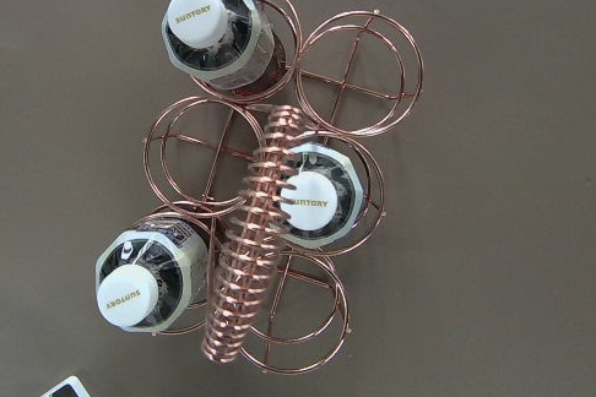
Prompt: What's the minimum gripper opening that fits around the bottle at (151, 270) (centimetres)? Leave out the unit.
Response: 6.1

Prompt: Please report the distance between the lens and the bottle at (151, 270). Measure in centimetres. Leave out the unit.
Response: 34.3

